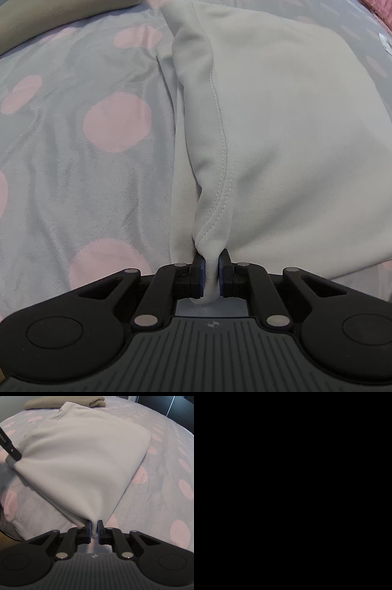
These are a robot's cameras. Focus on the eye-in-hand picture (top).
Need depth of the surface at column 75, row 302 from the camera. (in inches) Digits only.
2.5

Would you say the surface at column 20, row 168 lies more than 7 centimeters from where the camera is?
yes

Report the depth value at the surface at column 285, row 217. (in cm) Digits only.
14.9

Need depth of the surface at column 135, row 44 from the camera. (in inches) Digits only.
9.5

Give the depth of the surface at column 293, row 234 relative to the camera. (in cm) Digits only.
15.1

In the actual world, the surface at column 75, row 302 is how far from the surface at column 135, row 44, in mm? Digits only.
297

